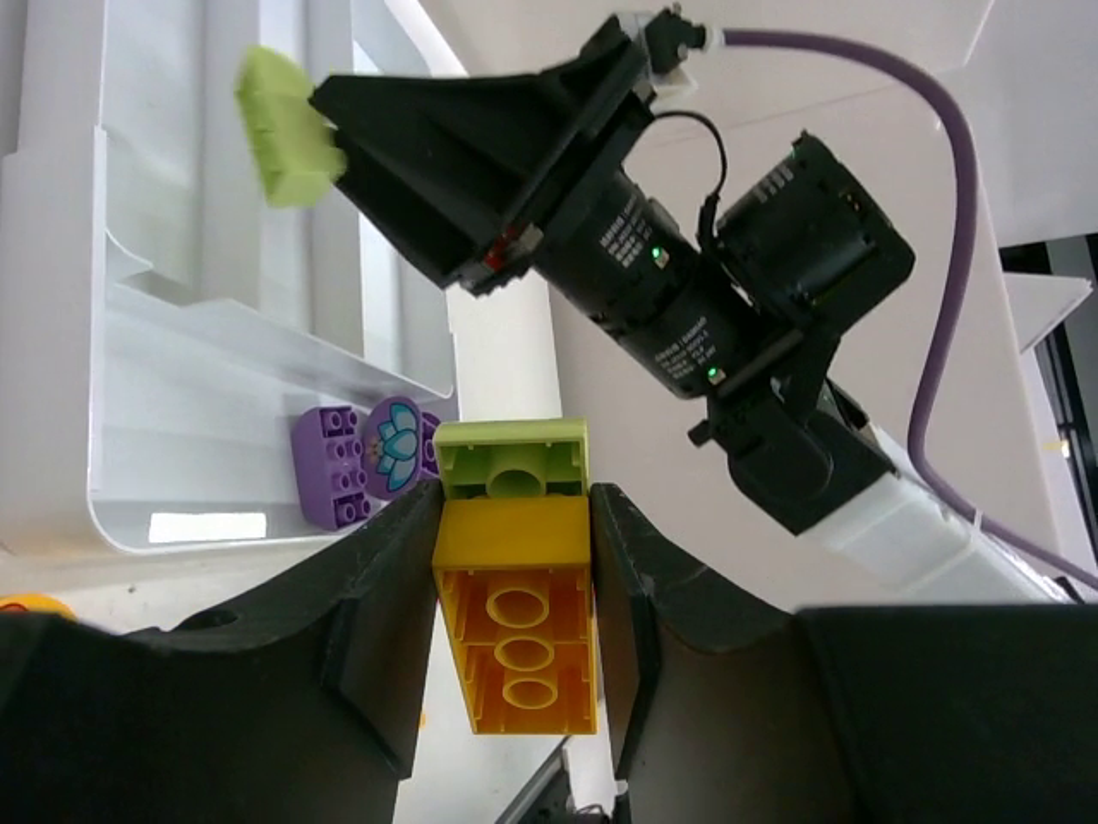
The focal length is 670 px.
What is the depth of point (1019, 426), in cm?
76.9
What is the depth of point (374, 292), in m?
0.441
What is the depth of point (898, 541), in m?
0.331
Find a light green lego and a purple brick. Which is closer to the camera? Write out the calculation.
Light green lego: pixel (508, 459), depth ≈ 14.6 cm
Purple brick: pixel (330, 467), depth ≈ 33.9 cm
Compare the depths: 14.6 < 33.9
Closer: light green lego
